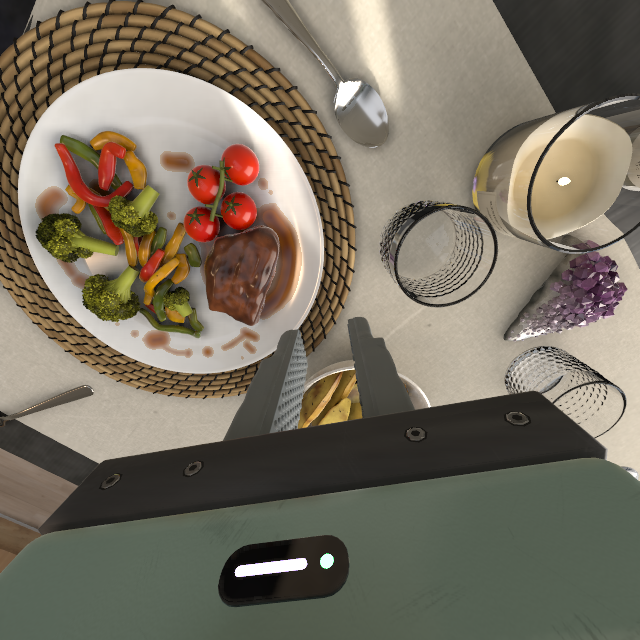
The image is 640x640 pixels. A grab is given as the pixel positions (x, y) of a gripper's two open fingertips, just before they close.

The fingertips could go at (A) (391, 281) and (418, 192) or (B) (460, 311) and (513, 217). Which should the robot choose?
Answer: A

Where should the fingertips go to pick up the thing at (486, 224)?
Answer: [[391, 279], [444, 200]]

